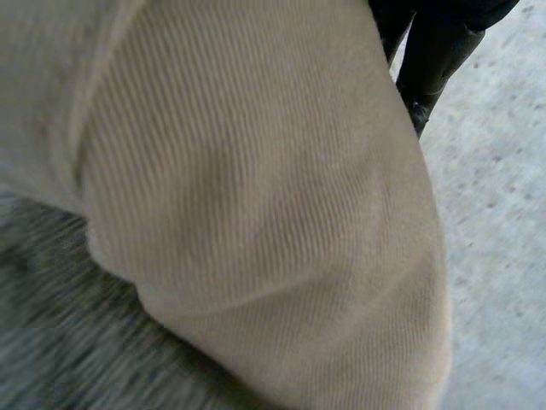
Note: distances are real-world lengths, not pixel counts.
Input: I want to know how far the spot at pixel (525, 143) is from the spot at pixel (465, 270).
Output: 21.2 centimeters
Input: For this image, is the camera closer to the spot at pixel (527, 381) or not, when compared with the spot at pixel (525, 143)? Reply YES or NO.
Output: YES
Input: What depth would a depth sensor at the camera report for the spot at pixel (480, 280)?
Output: 44.8 centimeters
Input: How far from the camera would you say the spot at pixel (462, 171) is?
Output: 48.7 centimeters
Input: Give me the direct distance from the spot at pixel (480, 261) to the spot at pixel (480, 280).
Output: 2.5 centimeters
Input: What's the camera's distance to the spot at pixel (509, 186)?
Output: 47.5 centimeters
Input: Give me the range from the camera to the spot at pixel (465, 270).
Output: 45.3 centimeters
